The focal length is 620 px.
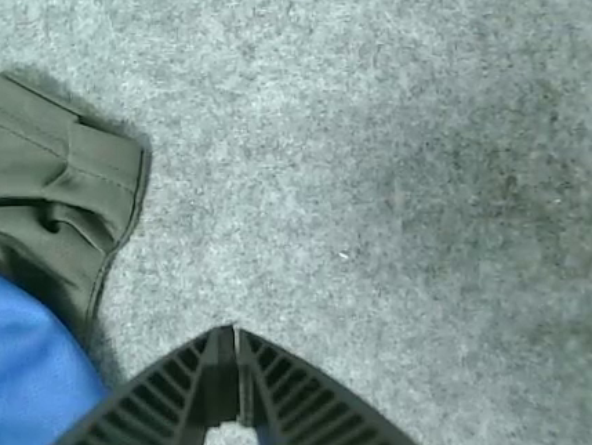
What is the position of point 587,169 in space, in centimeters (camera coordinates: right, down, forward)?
(9.8, -1.8, 21.5)

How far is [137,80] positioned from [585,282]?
6.89 inches

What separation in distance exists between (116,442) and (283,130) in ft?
0.507

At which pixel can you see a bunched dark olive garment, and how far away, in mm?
(40, 216), 216 mm

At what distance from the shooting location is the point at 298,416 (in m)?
0.099

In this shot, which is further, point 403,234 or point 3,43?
point 3,43

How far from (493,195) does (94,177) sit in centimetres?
14.0

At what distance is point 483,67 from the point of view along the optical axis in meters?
0.223

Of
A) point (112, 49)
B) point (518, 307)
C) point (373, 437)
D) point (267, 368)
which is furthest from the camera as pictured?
point (112, 49)

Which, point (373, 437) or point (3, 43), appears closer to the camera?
point (373, 437)

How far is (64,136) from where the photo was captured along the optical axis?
0.227 metres

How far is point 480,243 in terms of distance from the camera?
0.217m

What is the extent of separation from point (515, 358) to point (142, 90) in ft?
0.540

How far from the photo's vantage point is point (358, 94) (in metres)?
0.227

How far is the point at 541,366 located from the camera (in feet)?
0.694

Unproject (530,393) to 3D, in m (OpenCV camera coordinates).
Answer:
(0.078, 0.057, 0.211)

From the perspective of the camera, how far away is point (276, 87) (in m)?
0.231

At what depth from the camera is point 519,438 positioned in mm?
210
